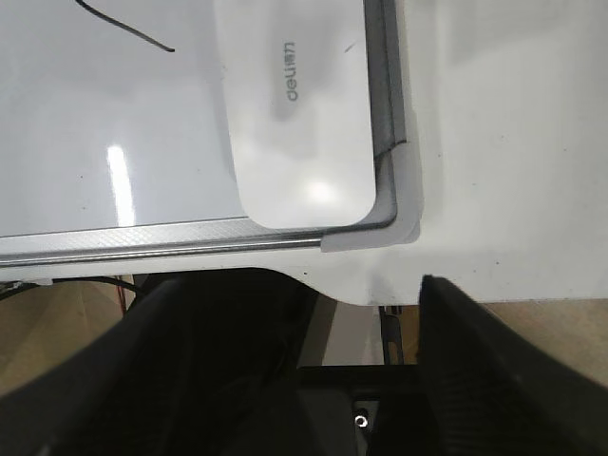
Depth of the spot at pixel column 572, row 154 from the viewer (mm)? Use a full sentence.
The camera depth at the spot at pixel column 572, row 154 is 211 millimeters.

The spot at pixel column 42, row 47 is how far from the camera (mm)? Use a full sentence.
The spot at pixel column 42, row 47 appears at a camera distance of 240 millimeters.

Find the real distance, not the image one, between the spot at pixel column 572, row 154 and the spot at pixel column 42, row 47. (Unit: mm) Use a full sentence.
distance from the spot at pixel column 572, row 154 to the spot at pixel column 42, row 47 is roughly 262 millimeters

Looking at this photo, what's the depth of the spot at pixel column 479, row 310 (mm)? Use a full sentence.
The estimated depth of the spot at pixel column 479, row 310 from the camera is 98 millimeters.

Between the spot at pixel column 446, row 133 and the spot at pixel column 479, row 310, what's the distance (mm)? Use a full sentence.
The direct distance between the spot at pixel column 446, row 133 and the spot at pixel column 479, row 310 works out to 137 millimeters.

What distance is the spot at pixel column 257, row 88 from the camera at (mm)? Use a full sentence.
In this image, the depth of the spot at pixel column 257, row 88 is roughly 191 millimeters.

Give me the range from the camera to the spot at pixel column 524, row 250. (Unit: mm) Use a full sentence.
The depth of the spot at pixel column 524, row 250 is 223 millimeters.

